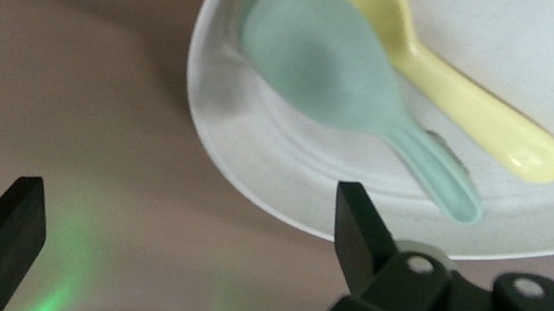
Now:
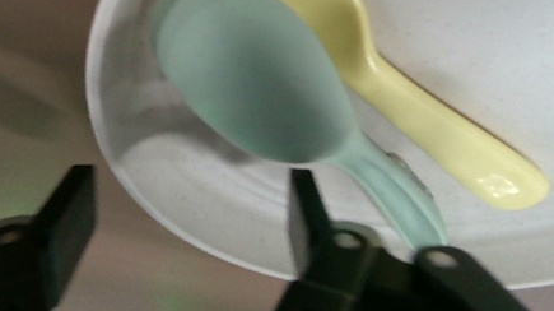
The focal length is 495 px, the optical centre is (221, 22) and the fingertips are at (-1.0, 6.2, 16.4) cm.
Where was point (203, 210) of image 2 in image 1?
[269, 177]
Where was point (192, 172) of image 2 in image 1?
[261, 144]
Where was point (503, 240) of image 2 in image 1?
[534, 211]
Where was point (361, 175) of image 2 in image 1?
[403, 149]
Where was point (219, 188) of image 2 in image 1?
[282, 159]
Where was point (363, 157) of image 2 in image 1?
[406, 133]
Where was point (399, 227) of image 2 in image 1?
[439, 199]
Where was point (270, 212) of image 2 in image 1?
[324, 184]
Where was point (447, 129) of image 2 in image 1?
[479, 107]
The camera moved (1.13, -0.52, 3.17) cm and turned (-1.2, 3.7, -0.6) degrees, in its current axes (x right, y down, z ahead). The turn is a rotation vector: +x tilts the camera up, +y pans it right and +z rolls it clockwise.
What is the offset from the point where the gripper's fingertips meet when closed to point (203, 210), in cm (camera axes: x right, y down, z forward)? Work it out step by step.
In image 1: (269, 177)
Lens distortion: small
With the camera's turn undone = (269, 177) rotated by (1.2, -3.7, 0.6) degrees = (235, 165)
Shift in y = 165 − 210 = -45 px
Pixels from centre = 165 − 22 = 143 px
Depth = (focal length × move down − pixels from centre × move ahead) ÷ shift = (495 × (-0.52) − 143 × 3.17) ÷ (-45) = (-257.4 − 453.31) ÷ (-45) = -710.71 ÷ (-45) = 15.8 cm
Right of the camera = (x − centre x) × depth ÷ focal length = (203 − 221) × 15.8 ÷ 495 = -0.6 cm
Down from the camera = (y − centre y) × depth ÷ focal length = (210 − 22) × 15.8 ÷ 495 = 6.0 cm
From the fingertips = (right, down, depth) − fingertips = (-0.6, 6.0, 15.8) − (-1.0, 6.2, 16.4) = (0.4, -0.2, -0.6) cm
Is that point where the fingertips would close? yes
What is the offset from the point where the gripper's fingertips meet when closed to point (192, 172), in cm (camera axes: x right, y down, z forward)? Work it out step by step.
In image 1: (261, 144)
Lens distortion: small
With the camera's turn undone = (261, 144) rotated by (1.2, -3.7, 0.6) degrees = (228, 133)
Shift in y = 133 − 172 = -39 px
Pixels from centre = 133 − 22 = 111 px
Depth = (focal length × move down − pixels from centre × move ahead) ÷ shift = (495 × (-0.52) − 111 × 3.17) ÷ (-39) = (-257.4 − 351.87) ÷ (-39) = -609.27 ÷ (-39) = 15.6 cm
Right of the camera = (x − centre x) × depth ÷ focal length = (192 − 221) × 15.6 ÷ 495 = -0.9 cm
Down from the camera = (y − centre y) × depth ÷ focal length = (172 − 22) × 15.6 ÷ 495 = 4.7 cm
From the fingertips = (right, down, depth) − fingertips = (-0.9, 4.7, 15.6) − (-1.0, 6.2, 16.4) = (0.1, -1.5, -0.8) cm
Is that point where the fingertips would close? maybe
